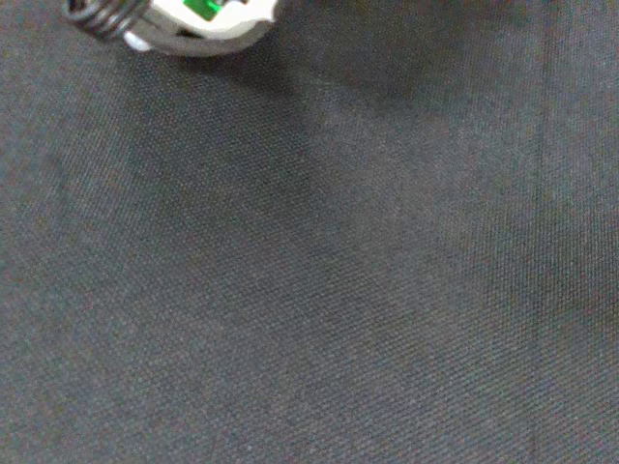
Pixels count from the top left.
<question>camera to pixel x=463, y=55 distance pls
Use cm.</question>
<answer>13.4 cm</answer>
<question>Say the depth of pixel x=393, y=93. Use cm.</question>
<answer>12.7 cm</answer>
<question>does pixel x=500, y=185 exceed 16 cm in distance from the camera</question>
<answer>no</answer>
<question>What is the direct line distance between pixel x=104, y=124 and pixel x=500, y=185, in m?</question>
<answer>0.079 m</answer>
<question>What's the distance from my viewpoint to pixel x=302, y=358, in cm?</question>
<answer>10.1 cm</answer>
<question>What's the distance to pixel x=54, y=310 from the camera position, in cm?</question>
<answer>9.7 cm</answer>
